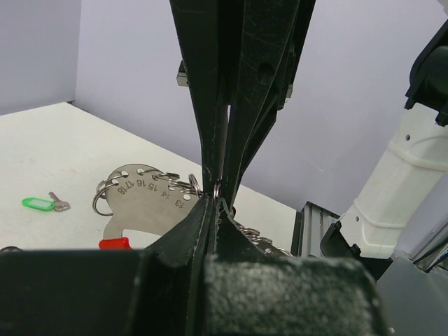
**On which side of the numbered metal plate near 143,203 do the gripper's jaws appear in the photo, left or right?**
right

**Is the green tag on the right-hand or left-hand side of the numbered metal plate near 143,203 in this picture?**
left

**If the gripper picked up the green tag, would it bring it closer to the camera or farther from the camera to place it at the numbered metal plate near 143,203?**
closer

